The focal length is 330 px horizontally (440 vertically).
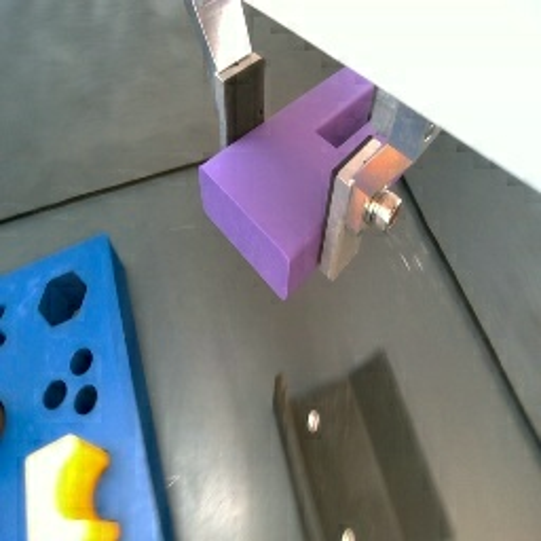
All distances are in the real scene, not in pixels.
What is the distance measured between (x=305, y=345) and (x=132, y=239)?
221 millimetres

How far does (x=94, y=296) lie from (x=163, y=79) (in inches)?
8.50

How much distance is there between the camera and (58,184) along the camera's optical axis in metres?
0.40

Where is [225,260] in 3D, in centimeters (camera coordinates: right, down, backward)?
(-4.4, -1.0, -37.8)

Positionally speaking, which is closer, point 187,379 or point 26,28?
point 187,379

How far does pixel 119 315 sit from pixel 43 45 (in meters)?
0.25

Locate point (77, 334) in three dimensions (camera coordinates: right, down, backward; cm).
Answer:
(-16.5, 4.1, -28.9)

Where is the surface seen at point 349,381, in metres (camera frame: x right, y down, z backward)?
(0.082, 0.078, -0.318)

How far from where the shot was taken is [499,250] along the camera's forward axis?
0.34 meters

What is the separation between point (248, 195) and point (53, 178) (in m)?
0.36

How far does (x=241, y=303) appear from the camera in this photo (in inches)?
14.10

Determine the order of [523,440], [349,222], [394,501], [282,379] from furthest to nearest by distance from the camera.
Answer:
[523,440] → [394,501] → [282,379] → [349,222]

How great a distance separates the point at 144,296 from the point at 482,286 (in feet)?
1.18

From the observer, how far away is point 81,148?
395 millimetres

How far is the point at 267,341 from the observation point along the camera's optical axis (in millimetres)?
341

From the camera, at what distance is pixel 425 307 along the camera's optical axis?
0.36 m

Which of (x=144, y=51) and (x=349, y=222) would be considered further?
(x=144, y=51)

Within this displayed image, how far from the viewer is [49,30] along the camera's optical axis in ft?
1.18

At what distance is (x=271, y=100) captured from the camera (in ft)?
1.40

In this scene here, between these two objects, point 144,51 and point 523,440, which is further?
point 144,51

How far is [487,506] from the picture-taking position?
0.28 metres

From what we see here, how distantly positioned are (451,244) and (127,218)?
0.38 m

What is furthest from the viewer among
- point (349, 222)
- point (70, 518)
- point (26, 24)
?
point (26, 24)
